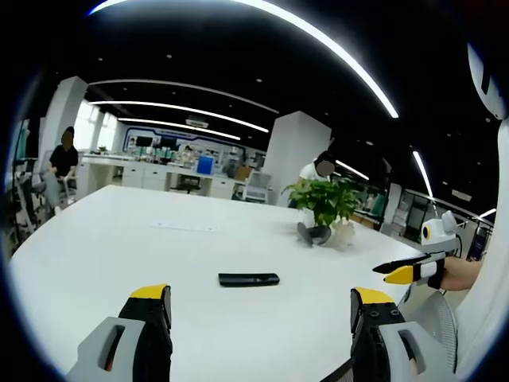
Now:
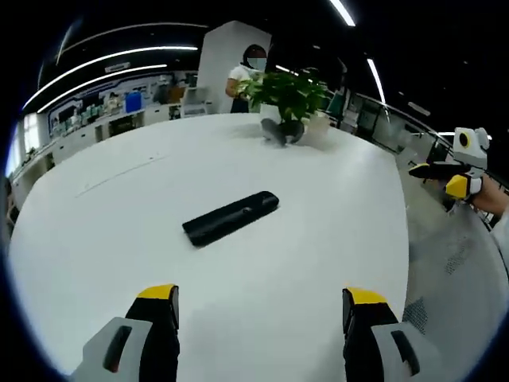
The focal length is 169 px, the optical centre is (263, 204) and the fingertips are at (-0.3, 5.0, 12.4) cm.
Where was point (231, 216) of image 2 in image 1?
[246, 280]
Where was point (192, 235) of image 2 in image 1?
[221, 280]
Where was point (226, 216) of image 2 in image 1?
[243, 279]
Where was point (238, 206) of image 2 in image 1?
[253, 276]
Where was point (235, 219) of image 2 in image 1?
[248, 281]
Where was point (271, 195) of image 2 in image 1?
[276, 276]
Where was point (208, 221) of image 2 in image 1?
[232, 277]
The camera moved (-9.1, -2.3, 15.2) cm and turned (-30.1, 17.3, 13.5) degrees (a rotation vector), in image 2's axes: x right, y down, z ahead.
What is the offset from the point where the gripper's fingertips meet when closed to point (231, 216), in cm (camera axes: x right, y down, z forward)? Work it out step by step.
Match in image 1: (246, 280)
Lens distortion: small
Corrected for the turn = (246, 280) rotated by (30.1, -17.3, -13.5) degrees = (203, 196)
Parallax in x = 203 - 231 = -28 px
Pixels from centre = 203 - 263 = -60 px
Depth = (focal length · move right - pixels from centre · move ahead) / parallax = (169 · (-9.1) - (-60) · 15.2) / (-28) = (-1537.9 - (-912)) / (-28) = -625.9 / (-28) = 22.4 cm
Right of the camera = (x - centre x) · depth / focal length = (231 - 263) · 22.4 / 169 = -4.2 cm
Down from the camera = (y - centre y) · depth / focal length = (216 - 204) · 22.4 / 169 = 1.6 cm
From the fingertips = (right, down, depth) - fingertips = (-4.2, 1.6, 22.4) - (-0.3, 5.0, 12.4) = (-3.9, -3.4, 10.0) cm
Between the fingers? no
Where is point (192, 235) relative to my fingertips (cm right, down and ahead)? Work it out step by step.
Match in image 1: (221, 280)
Lens distortion: too large to triangulate
Estimated depth ≈ 18.3 cm
Right of the camera ≈ -8.4 cm
Down from the camera ≈ 3.6 cm
From the fingertips = (right, down, depth) - fingertips = (-8.4, 3.6, 18.3) - (-0.3, 5.0, 12.4) = (-8.1, -1.4, 5.9) cm
Between the fingers? no
